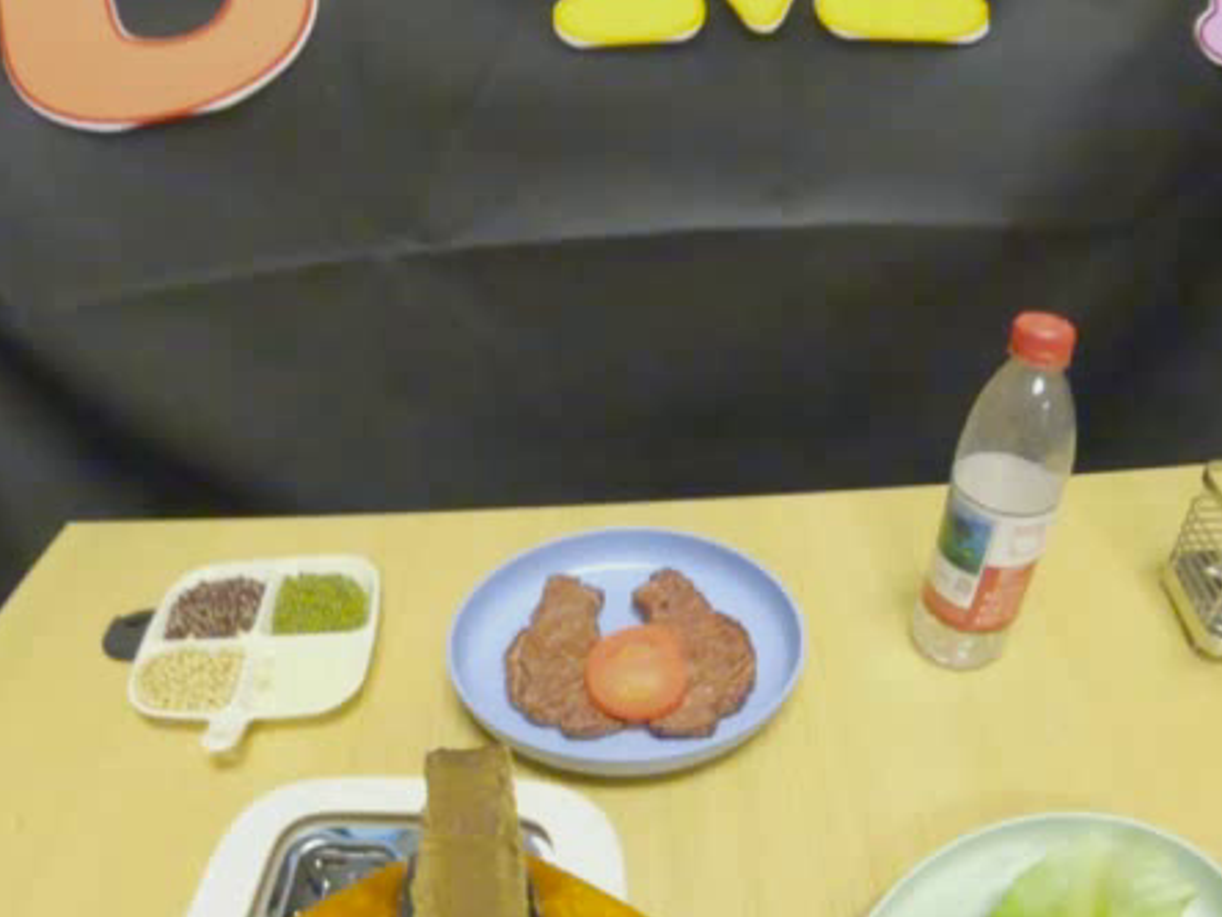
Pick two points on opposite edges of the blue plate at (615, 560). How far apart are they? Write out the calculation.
True size ~ 20.7 cm
Opposite edges: (449, 652), (802, 652)
Apparent size = 802 - 449 = 353 px
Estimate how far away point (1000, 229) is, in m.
0.647
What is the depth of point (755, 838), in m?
0.387
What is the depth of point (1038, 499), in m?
0.396
